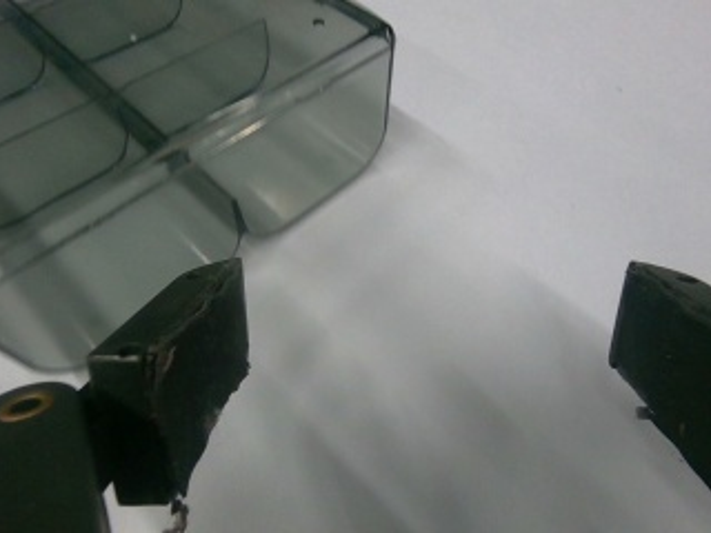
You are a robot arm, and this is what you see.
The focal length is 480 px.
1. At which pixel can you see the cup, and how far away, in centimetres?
not in this picture
